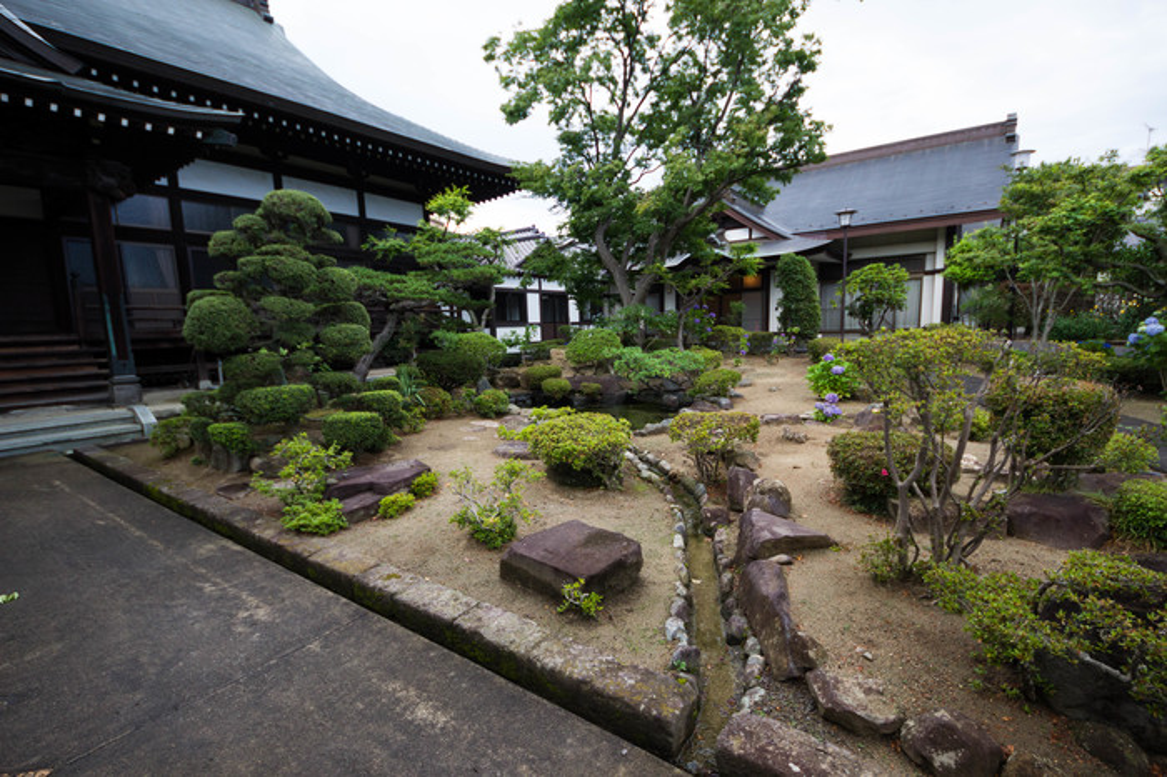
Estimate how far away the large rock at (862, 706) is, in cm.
188.8
